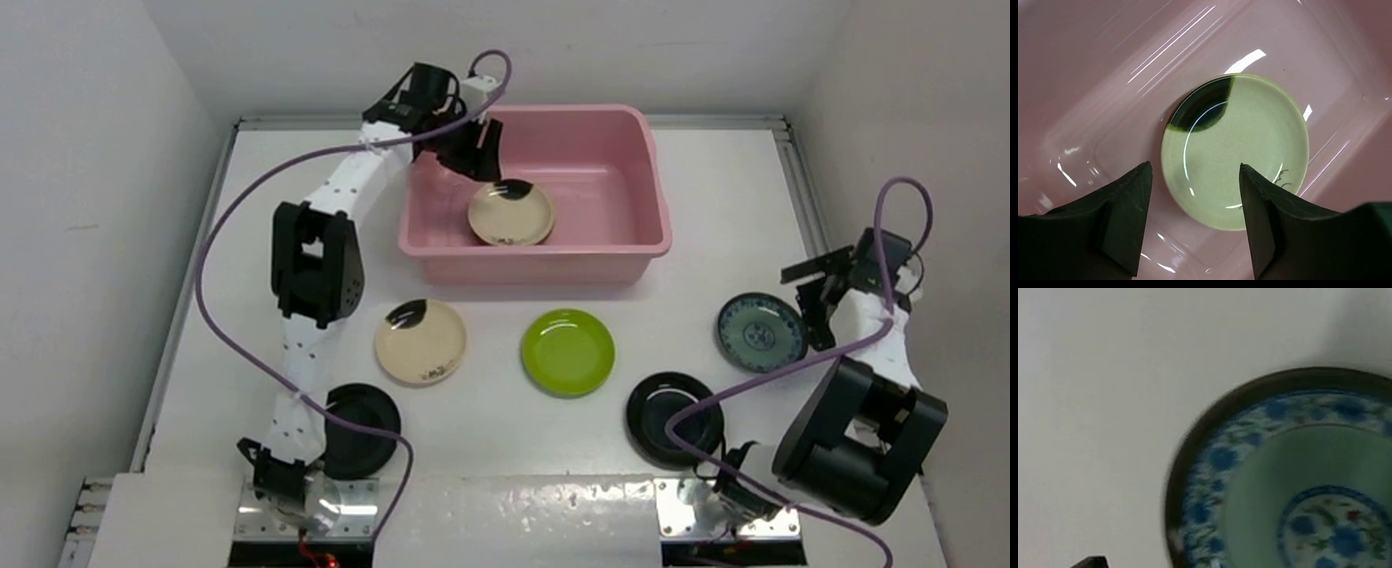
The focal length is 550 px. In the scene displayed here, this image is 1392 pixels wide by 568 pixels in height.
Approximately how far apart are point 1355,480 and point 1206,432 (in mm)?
65

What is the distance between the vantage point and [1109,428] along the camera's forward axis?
0.880 feet

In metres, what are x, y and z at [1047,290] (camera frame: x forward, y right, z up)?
(0.264, -0.071, 0.062)

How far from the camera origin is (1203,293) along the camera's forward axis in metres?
0.226

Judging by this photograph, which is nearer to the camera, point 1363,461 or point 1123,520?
point 1363,461

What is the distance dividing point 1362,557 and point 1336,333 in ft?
0.303

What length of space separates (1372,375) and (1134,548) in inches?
5.98

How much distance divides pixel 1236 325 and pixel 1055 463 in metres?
0.129

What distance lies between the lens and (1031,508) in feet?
1.019

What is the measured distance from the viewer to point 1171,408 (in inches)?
9.75

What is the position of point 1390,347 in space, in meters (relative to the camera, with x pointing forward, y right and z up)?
(0.194, 0.067, 0.029)

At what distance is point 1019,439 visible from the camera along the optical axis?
11.81 inches

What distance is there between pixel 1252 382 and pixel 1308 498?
55 mm

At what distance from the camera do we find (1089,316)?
257 mm

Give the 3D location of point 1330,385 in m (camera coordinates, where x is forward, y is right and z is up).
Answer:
(0.203, 0.047, 0.016)

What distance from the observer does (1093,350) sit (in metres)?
0.261

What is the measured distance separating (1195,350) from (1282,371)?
0.043 metres

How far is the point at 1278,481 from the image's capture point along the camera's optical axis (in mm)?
230

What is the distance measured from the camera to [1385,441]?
0.666ft
